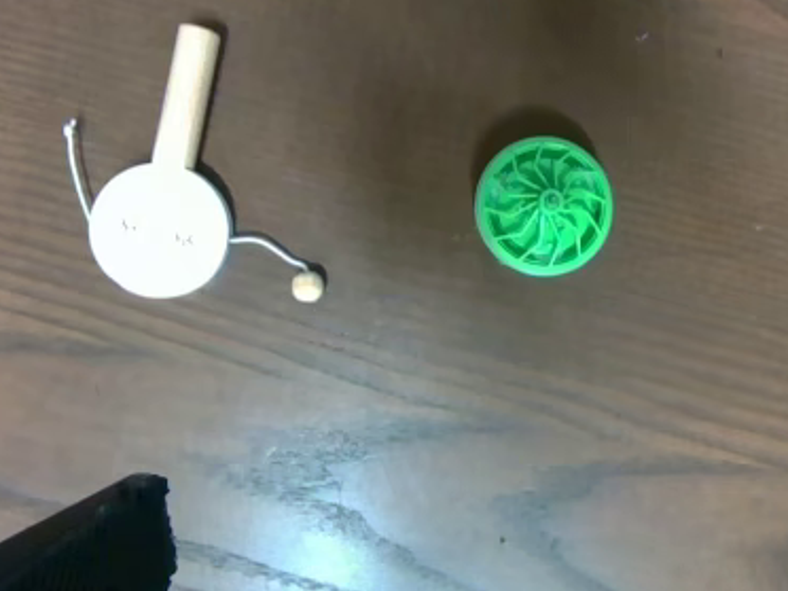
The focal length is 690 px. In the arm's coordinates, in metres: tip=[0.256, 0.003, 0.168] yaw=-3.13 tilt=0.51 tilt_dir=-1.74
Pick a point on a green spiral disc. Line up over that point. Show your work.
Green spiral disc: pixel (543, 191)
Going straight down, the gripper lands at: (440, 377)
Offset right in the picture ≈ 0.035 m
Offset up in the picture ≈ 0.071 m
Picture right, in the arm's axes = (cos(yaw), sin(yaw)) = (cos(-3.13), sin(-3.13)) = (-1.000, -0.012)
Picture up, in the arm's axes = (-sin(yaw), cos(yaw)) = (0.012, -1.000)
Move = offset right × picture right + offset up × picture up = 0.035 × (-1.000, -0.012) + 0.071 × (0.012, -1.000) = (-0.034, -0.071) m
Target = tip + move = (0.256, 0.003) + (-0.034, -0.071) = (0.222, -0.068) m
Length of the move = √((-0.034)² + (-0.071)²) = 0.079 m
Lined up before moving (within 0.02 m)? 0.079 ≥ 0.02, so no
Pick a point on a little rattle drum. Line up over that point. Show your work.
Little rattle drum: pixel (162, 229)
Going straight down, the gripper lands at: (440, 377)
Offset right in the picture ≈ -0.105 m
Offset up in the picture ≈ 0.056 m
Picture right, in the arm's axes = (cos(yaw), sin(yaw)) = (cos(-3.13), sin(-3.13)) = (-1.000, -0.012)
Picture up, in the arm's axes = (-sin(yaw), cos(yaw)) = (0.012, -1.000)
Move = offset right × picture right + offset up × picture up = -0.105 × (-1.000, -0.012) + 0.056 × (0.012, -1.000) = (0.106, -0.055) m
Target = tip + move = (0.256, 0.003) + (0.106, -0.055) = (0.362, -0.052) m
Length of the move = √(0.106² + (-0.055)²) = 0.119 m
Lined up before moving (within 0.02 m)? 0.119 ≥ 0.02, so no
